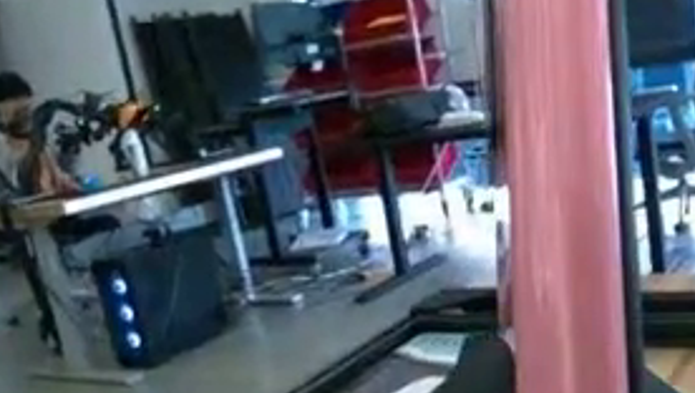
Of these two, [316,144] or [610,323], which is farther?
[316,144]

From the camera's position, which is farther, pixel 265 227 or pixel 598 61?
pixel 265 227

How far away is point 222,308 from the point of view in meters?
4.10

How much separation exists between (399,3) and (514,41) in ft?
15.24

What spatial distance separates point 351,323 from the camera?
3764 millimetres

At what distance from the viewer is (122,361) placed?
3848 mm

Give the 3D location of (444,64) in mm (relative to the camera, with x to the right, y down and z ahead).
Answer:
(547, -725, 4519)

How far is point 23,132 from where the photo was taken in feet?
12.86

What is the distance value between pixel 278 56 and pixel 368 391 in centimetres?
416.8

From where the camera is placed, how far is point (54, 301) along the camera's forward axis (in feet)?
12.84

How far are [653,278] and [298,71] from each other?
4078 millimetres

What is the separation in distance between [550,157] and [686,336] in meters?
0.56

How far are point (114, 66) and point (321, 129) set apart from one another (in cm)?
117.4

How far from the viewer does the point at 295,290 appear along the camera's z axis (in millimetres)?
4333

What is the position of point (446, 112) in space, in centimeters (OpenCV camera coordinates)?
(47.1, -38.9, 379.3)

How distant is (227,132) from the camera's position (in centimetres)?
451.2

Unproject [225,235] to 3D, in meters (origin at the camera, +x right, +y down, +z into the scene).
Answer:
(-0.606, 0.206, 4.346)

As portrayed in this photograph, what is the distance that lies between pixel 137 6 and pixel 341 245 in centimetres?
175.8

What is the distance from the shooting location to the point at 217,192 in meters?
4.32

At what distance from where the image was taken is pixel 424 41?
453.3cm
